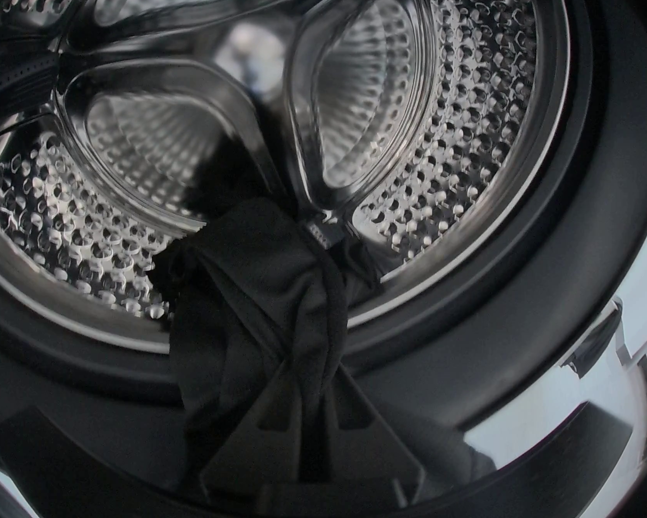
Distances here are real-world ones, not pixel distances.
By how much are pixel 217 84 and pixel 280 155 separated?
11.0cm

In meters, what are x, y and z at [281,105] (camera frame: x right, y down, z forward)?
(-0.044, -0.167, 0.180)

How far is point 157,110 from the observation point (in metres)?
0.14

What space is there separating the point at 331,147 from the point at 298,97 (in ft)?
0.28

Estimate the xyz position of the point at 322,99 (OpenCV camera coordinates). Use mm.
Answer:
(2, -190, 199)

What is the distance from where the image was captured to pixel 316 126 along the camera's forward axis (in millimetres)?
218

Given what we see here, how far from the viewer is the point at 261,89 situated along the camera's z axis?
0.16 metres

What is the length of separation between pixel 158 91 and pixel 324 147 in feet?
0.69

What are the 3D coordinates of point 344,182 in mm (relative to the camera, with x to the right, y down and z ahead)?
(33, -113, 286)

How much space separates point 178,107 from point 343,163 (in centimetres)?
22.4

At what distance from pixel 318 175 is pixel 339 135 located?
0.06 metres

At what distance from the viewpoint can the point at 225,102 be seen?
6.36 inches

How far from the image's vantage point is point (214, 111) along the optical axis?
0.552ft

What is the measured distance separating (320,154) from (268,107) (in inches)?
3.60

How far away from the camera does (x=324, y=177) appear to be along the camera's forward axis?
0.891 feet

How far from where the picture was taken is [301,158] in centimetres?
23.4

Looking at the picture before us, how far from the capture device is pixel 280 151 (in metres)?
0.22

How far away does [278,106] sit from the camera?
18.1 cm
